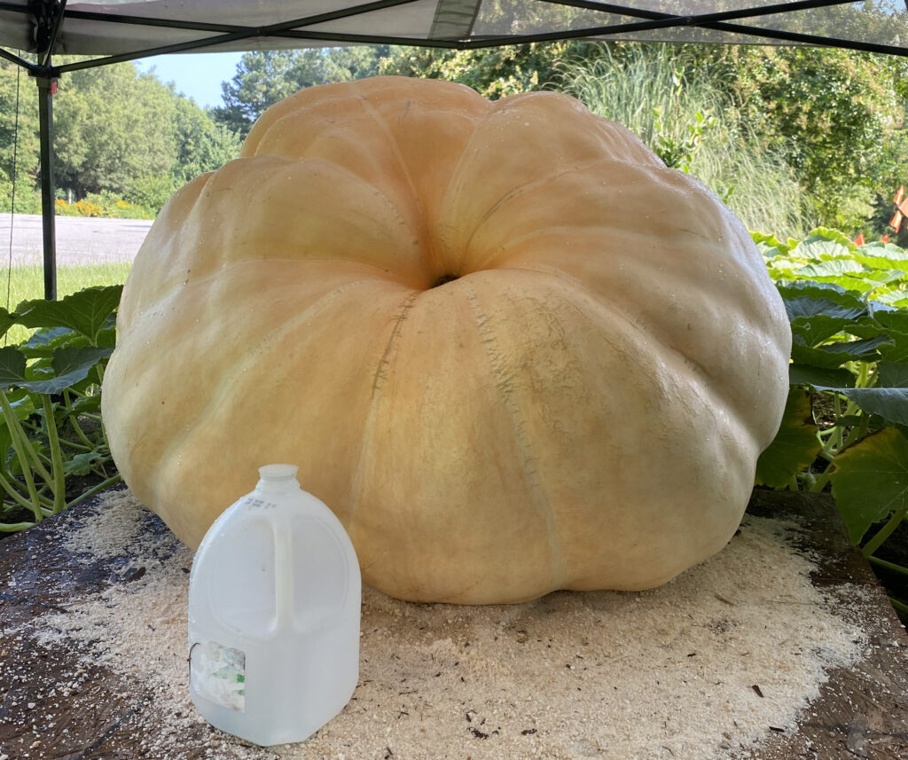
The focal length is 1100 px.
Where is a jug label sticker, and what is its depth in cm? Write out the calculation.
Location: (219, 675)
Edges: (198, 644), (243, 710)
Apparent size = √((243 − 198)² + (710 − 644)²) = 80 px
Physical size ≈ 7.7 cm
Depth = focal length × physical size ÷ apparent size = 1100 × 7.7 ÷ 80 = 105.9 cm
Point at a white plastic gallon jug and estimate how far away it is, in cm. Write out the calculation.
Location: (273, 614)
Edges: (268, 745), (281, 464)
Apparent size = √((281 − 268)² + (745 − 464)²) = 281 px
Physical size ≈ 27.1 cm
Depth = focal length × physical size ÷ apparent size = 1100 × 27.1 ÷ 281 = 106.1 cm
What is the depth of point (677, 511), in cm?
120.5
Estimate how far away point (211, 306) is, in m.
1.228
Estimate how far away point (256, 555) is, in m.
1.057
